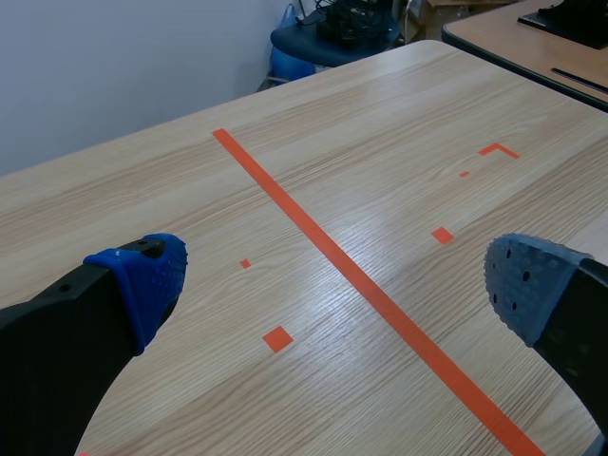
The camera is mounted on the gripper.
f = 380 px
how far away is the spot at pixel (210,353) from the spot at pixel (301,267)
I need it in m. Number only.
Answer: 0.120
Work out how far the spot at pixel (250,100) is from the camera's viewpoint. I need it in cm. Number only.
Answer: 59.3
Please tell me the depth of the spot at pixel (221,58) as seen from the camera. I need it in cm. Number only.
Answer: 141.7
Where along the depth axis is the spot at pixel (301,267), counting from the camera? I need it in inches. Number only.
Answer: 14.9
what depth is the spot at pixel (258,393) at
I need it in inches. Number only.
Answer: 11.7
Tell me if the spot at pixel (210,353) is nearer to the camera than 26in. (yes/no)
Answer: Yes
